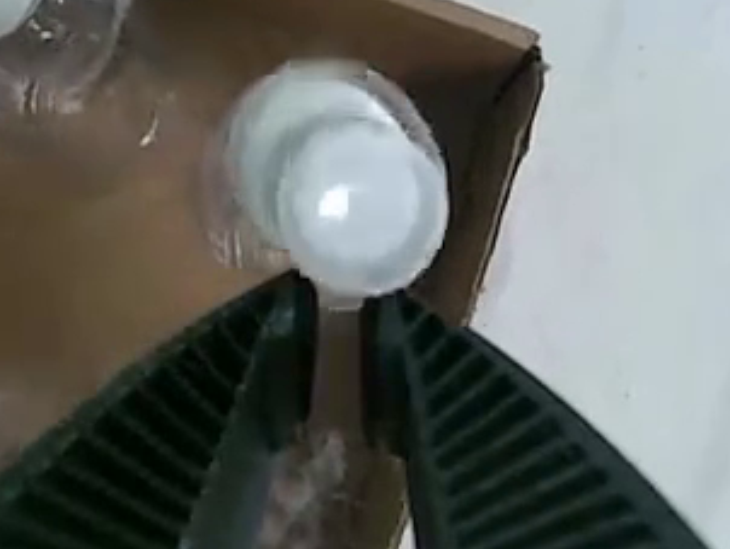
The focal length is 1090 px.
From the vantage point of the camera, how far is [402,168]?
0.123 meters

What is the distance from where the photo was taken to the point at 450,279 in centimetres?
25.7

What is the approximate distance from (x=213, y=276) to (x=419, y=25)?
8.2 centimetres

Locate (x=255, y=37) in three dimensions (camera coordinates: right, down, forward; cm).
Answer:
(-2.9, -6.2, 28.0)

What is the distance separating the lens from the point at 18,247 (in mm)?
273

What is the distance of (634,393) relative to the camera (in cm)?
27.6

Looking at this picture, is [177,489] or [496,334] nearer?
[177,489]

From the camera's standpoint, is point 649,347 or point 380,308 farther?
point 649,347

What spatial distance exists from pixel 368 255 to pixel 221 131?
16.3 centimetres

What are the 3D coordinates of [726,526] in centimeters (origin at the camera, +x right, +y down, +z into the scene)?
(8.9, 6.2, 27.4)

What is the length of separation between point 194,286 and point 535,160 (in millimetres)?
93

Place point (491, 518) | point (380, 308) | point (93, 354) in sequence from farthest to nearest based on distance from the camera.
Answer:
point (93, 354)
point (380, 308)
point (491, 518)

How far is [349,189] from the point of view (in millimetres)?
122

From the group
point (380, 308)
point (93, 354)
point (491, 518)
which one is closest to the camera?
point (491, 518)

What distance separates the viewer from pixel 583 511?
9.9 cm

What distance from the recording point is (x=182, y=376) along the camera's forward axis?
0.119 metres

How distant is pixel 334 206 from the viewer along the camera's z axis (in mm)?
122

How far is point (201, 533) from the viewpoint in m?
0.102

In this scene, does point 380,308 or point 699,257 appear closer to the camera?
point 380,308

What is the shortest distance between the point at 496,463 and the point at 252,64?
0.194 metres

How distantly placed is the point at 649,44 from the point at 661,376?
87mm

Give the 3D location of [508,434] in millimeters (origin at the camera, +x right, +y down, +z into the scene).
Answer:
(14, 16, 109)

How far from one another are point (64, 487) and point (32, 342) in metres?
0.176
